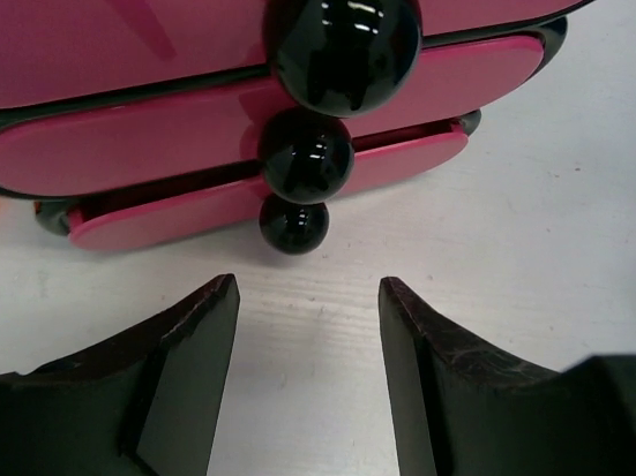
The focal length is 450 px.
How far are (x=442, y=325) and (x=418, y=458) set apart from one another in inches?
1.09

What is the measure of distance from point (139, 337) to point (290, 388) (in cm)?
13.5

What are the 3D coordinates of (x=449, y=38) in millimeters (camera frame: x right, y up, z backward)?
(36, 55, -122)

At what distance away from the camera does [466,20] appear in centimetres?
11.5

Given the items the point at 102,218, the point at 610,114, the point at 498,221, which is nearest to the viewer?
the point at 102,218

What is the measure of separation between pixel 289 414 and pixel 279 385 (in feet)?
0.04

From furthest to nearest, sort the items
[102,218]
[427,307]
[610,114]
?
1. [610,114]
2. [102,218]
3. [427,307]

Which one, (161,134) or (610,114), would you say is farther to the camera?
(610,114)

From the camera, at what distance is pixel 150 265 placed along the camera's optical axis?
0.717ft

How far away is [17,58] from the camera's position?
3.40 inches

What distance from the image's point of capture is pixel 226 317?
13.6 cm

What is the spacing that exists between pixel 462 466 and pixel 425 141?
0.15 m

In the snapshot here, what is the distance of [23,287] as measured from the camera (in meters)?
0.21

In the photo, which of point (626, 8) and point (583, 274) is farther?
point (626, 8)

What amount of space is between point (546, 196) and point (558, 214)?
0.041ft

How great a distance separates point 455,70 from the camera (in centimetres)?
14.0

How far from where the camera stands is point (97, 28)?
0.09m

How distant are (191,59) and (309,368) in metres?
0.16

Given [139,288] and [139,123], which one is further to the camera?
[139,288]

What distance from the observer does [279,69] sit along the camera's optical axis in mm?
89

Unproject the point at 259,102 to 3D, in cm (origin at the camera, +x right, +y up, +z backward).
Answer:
(-1.6, 3.8, -12.6)

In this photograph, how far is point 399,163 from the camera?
8.07 inches

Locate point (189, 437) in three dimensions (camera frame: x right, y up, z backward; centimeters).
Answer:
(-2.8, -4.4, -9.9)
